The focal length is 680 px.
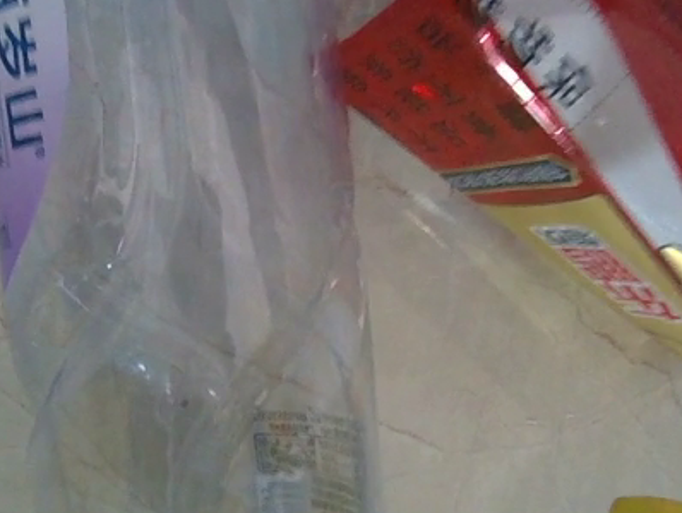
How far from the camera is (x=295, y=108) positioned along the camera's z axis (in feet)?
0.46

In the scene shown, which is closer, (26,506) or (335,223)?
(26,506)

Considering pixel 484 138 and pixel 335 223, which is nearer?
pixel 484 138

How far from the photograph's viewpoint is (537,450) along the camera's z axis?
0.17 m

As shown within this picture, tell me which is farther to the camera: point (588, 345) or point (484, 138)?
point (588, 345)

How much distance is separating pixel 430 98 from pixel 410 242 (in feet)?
0.15

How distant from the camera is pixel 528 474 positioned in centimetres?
16.8

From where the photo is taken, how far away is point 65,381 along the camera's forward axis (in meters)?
0.12

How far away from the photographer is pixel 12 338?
118 mm

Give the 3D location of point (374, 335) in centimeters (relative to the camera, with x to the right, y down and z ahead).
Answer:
(0.7, 1.7, 15.0)

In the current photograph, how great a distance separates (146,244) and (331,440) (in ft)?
0.19

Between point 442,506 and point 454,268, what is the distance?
0.06m

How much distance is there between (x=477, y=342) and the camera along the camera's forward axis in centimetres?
16.2

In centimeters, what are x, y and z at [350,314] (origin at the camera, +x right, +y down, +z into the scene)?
(0.2, 1.3, 14.7)

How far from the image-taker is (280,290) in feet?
0.45

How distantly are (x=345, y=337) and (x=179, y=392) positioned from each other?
3.8cm

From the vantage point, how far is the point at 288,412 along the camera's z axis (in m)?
0.14
